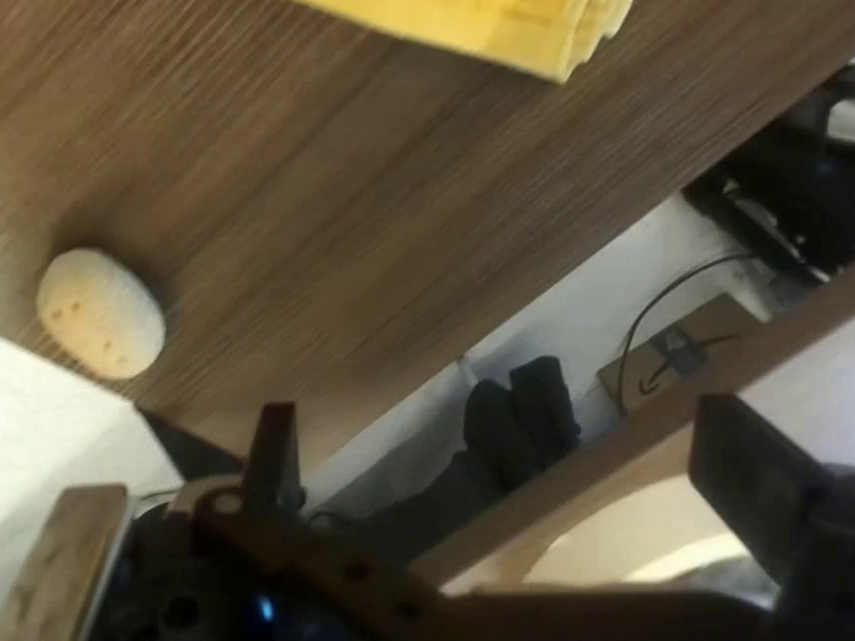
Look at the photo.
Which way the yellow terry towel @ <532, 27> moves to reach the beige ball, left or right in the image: left.
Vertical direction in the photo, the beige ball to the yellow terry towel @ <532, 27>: up.
